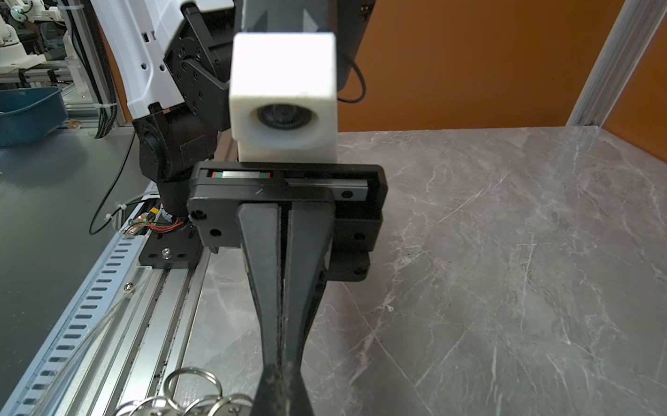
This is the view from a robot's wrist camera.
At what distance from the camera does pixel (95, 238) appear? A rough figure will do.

37 cm

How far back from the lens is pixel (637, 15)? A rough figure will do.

65 cm

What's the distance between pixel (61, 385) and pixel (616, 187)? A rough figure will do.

73 cm

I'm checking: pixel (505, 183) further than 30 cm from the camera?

yes

